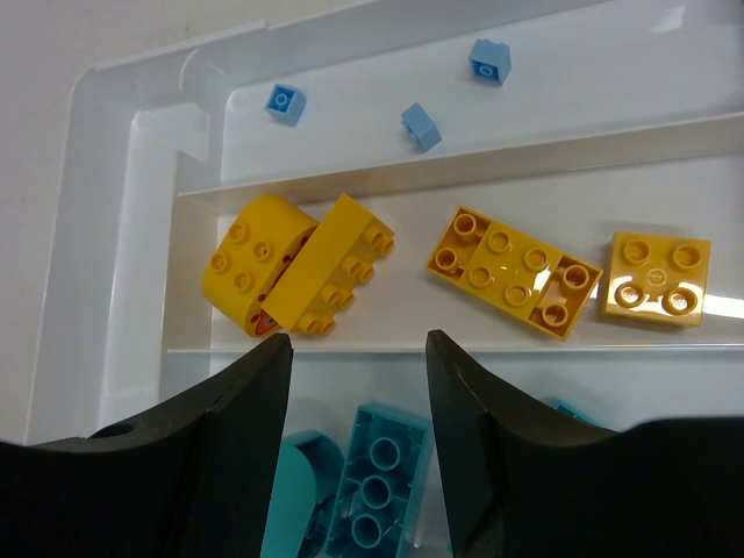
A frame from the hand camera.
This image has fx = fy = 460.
From the image, the width of the blue square lego @ (x=489, y=57) is estimated at 0.020 m.
The white tray @ (x=610, y=133) and the blue square lego @ (x=489, y=57) are 0.069 m apart.
From the camera's viewpoint, the farther of the light blue brick @ (x=422, y=128) and the white tray @ (x=610, y=133) is the light blue brick.
The distance between the lens and the blue square lego @ (x=489, y=57) is 0.206 m.
